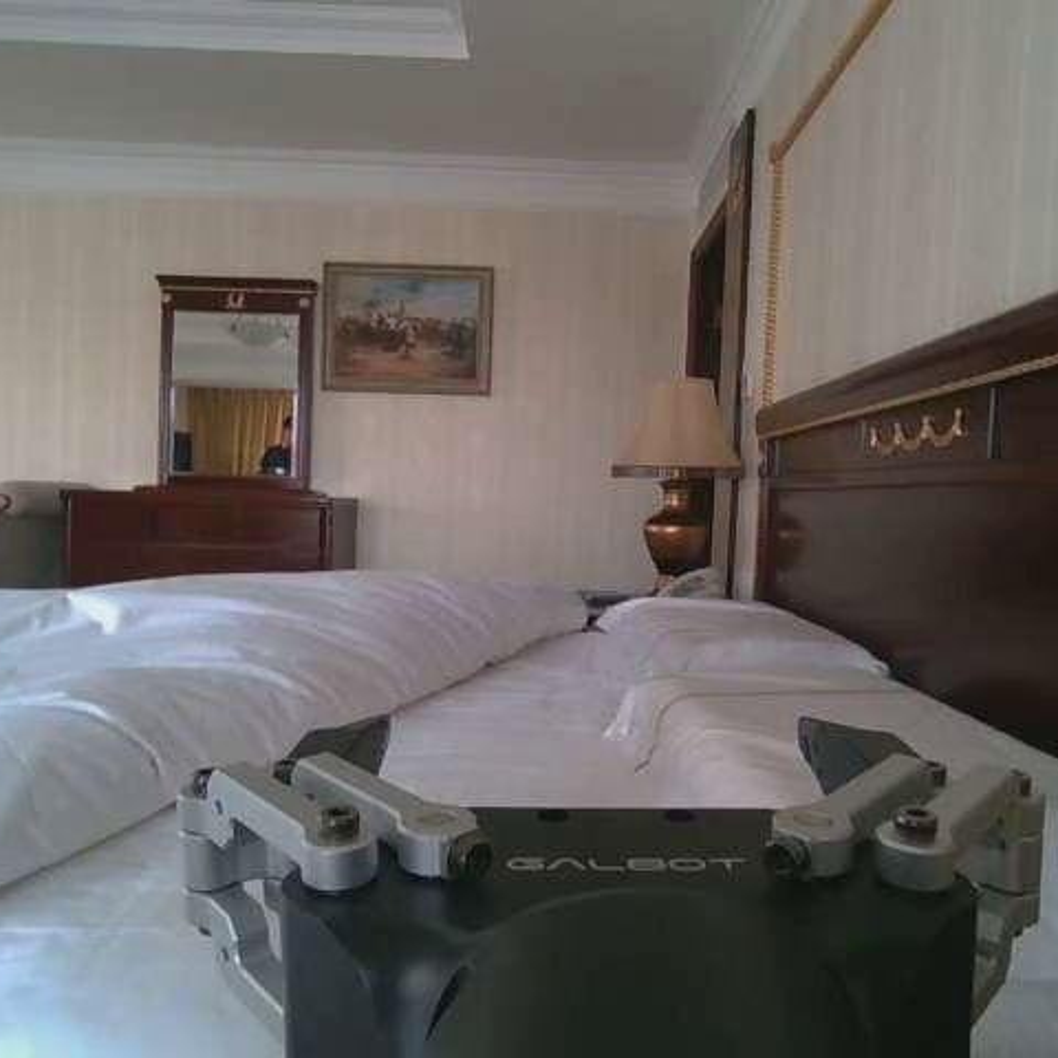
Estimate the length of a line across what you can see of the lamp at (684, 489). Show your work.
Actual size: about 55.7 cm
Opposite edges: (648, 388), (706, 550)
Size in the image = sqrt((706 - 648)^2 + (550 - 388)^2) = 172 px
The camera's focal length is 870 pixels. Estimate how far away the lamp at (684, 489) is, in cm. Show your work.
Distance from the camera = focal length * actual size / size in the image = 870 * 55.7 / 172 = 281.7 cm
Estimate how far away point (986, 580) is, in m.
1.19
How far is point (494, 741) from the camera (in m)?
1.24
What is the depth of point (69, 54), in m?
3.17
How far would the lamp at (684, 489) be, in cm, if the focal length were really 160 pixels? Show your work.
Distance from the camera = focal length * actual size / size in the image = 160 * 55.7 / 172 = 51.8 cm
